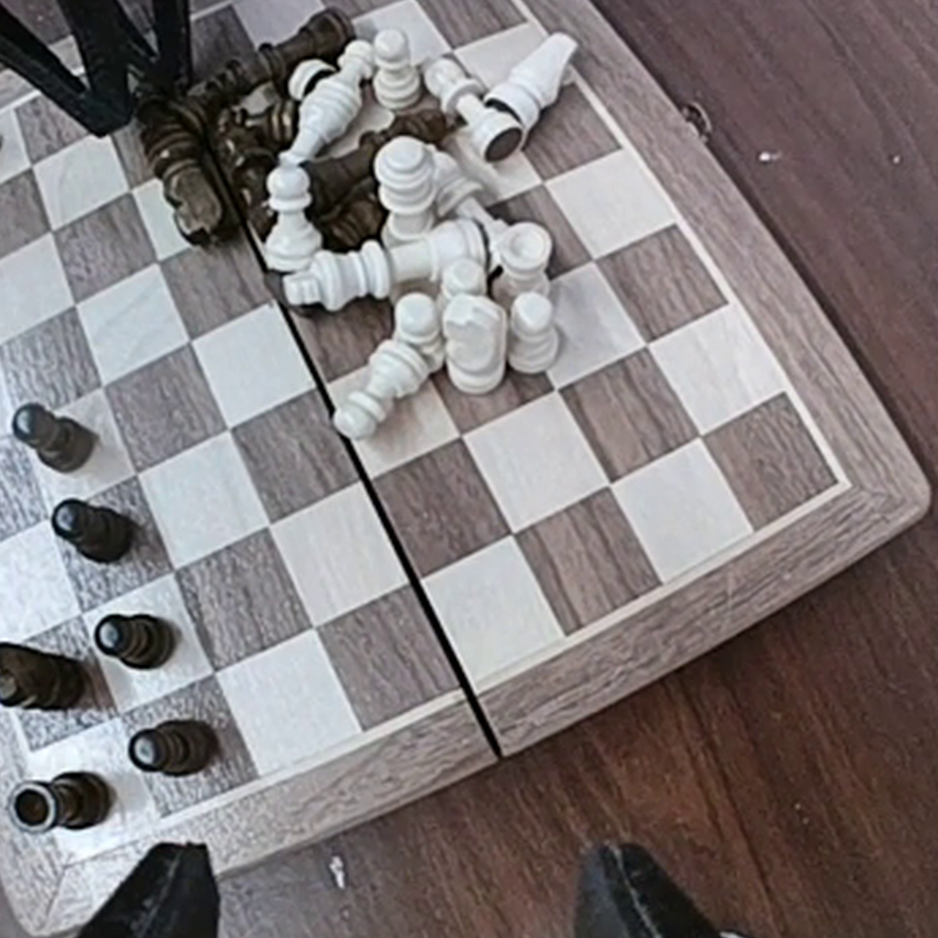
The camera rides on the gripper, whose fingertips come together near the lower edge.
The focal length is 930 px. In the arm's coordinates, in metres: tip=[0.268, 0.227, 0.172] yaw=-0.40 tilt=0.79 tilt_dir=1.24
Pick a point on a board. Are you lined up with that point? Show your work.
Board: pixel (401, 604)
Spot straight below the gripper: (438, 808)
Gap right in the image ≈ -0.008 m
Gap up in the image ≈ 0.054 m
Image right, in the arm's axes = (cos(yaw), sin(yaw)) = (cos(-0.40), sin(-0.40)) = (0.921, -0.389)
Image up, in the arm's axes = (-sin(yaw), cos(yaw)) = (0.389, 0.921)
Move = gap right × image right + gap up × image up = -0.008 × (0.921, -0.389) + 0.054 × (0.389, 0.921) = (0.014, 0.053) m
Goal = tip + move = (0.268, 0.227) + (0.014, 0.053) = (0.282, 0.280) m
Length of the move = √(0.014² + 0.053²) = 0.055 m
Lined up (within 0.02 m)? 0.055 ≥ 0.02, so no
